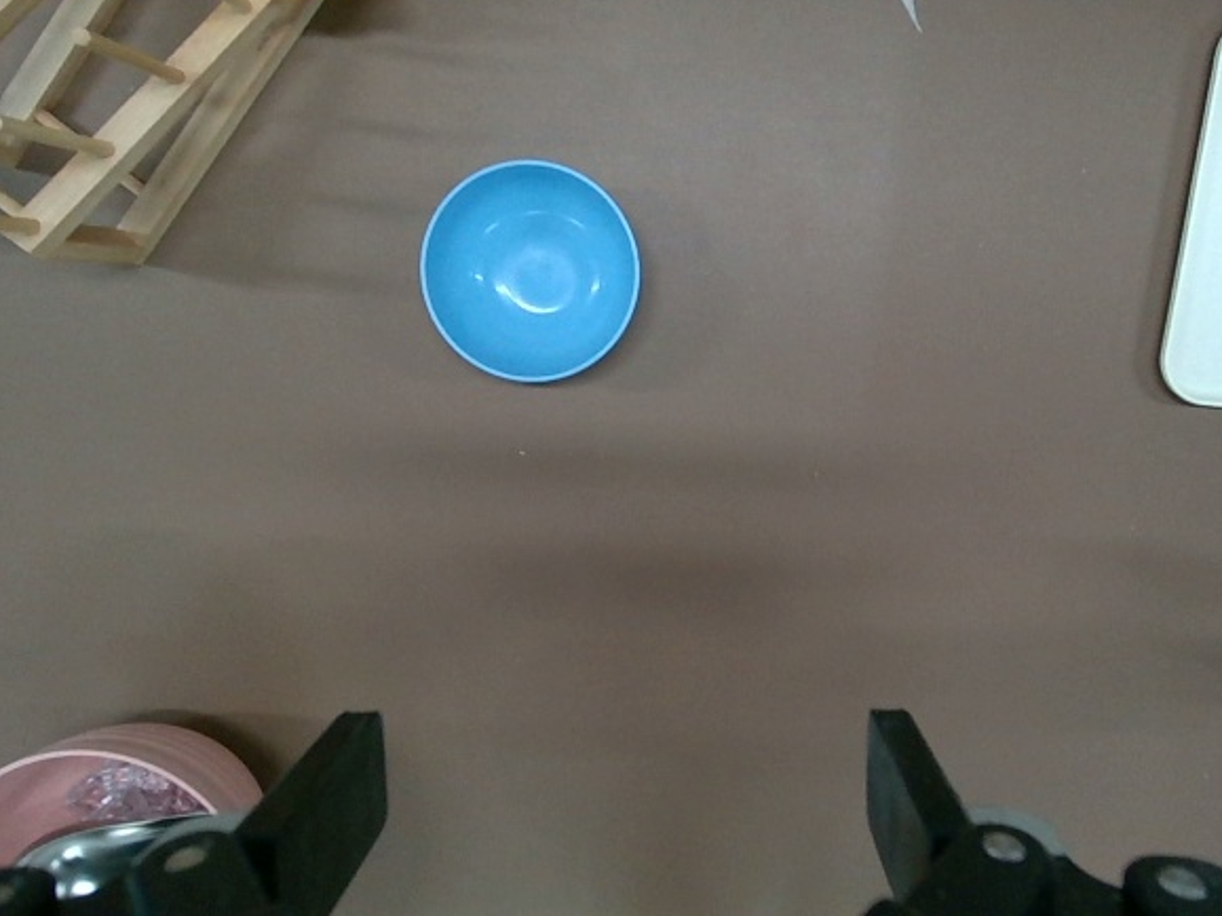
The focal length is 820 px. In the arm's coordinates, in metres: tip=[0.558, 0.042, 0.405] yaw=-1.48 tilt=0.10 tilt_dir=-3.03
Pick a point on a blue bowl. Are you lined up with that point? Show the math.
Blue bowl: pixel (530, 262)
Where the gripper would land: (663, 396)
Offset right in the image ≈ -0.085 m
Offset up in the image ≈ 0.093 m
Image right, in the arm's axes = (cos(yaw), sin(yaw)) = (cos(-1.48), sin(-1.48)) = (0.091, -0.996)
Image up, in the arm's axes = (-sin(yaw), cos(yaw)) = (0.996, 0.091)
Move = offset right * image right + offset up * image up = -0.085 * (0.091, -0.996) + 0.093 * (0.996, 0.091) = (0.085, 0.093) m
New position = tip + move = (0.558, 0.042) + (0.085, 0.093) = (0.643, 0.135) m
Distance to move = sqrt(0.085^2 + 0.093^2) = 0.126 m
Lined up (within 0.02 m)? 0.126 >= 0.02, so no
